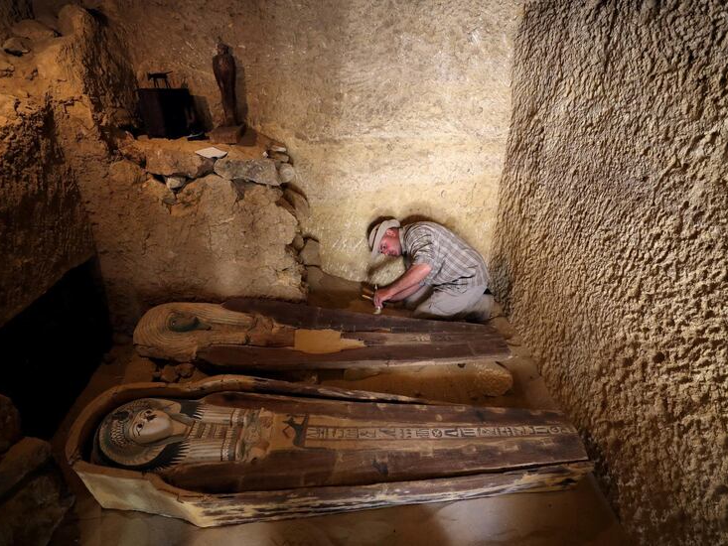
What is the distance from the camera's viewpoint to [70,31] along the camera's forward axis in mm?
2746

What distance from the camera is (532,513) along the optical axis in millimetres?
2176

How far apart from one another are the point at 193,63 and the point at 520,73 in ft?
9.58

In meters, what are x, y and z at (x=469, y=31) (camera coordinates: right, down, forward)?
(0.89, -2.05, 3.19)

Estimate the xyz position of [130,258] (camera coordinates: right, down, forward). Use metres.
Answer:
(-1.92, -0.12, 3.03)

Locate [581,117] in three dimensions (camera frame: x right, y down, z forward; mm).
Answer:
(1445, -1034, 2521)

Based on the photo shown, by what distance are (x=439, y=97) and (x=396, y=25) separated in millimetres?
690

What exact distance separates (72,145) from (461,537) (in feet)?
11.7

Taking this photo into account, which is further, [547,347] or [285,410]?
[547,347]

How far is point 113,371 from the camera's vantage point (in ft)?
9.83

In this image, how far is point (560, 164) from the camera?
2.74 meters

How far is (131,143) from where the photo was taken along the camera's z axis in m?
2.94

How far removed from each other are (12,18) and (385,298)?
351 cm

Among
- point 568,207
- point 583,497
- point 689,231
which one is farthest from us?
point 568,207

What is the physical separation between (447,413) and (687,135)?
1.94m

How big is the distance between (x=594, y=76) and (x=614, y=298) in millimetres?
1399

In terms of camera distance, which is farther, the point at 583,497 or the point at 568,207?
the point at 568,207

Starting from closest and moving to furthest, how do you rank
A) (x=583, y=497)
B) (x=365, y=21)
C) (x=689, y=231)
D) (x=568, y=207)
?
(x=689, y=231), (x=583, y=497), (x=568, y=207), (x=365, y=21)

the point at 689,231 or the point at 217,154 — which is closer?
the point at 689,231

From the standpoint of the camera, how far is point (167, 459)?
6.44 feet

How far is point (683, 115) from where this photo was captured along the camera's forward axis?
5.91 feet

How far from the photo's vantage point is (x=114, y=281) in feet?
10.1

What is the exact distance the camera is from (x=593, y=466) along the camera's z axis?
2.22 m
